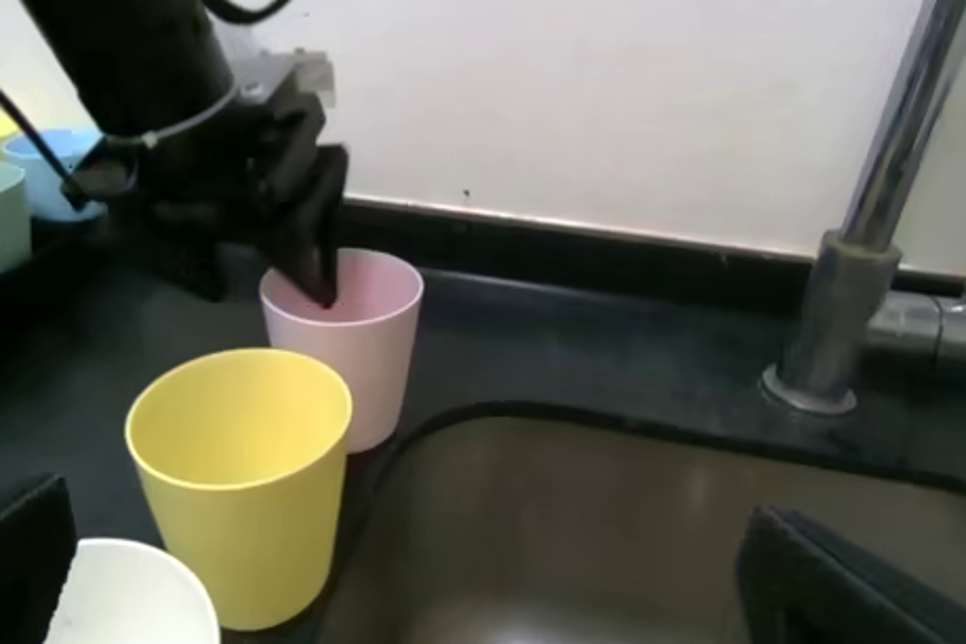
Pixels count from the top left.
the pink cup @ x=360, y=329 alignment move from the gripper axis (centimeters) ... left by 2.3; down by 8.6
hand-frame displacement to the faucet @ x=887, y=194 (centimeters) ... right by 23.2; down by 4.7; forward by 24.9
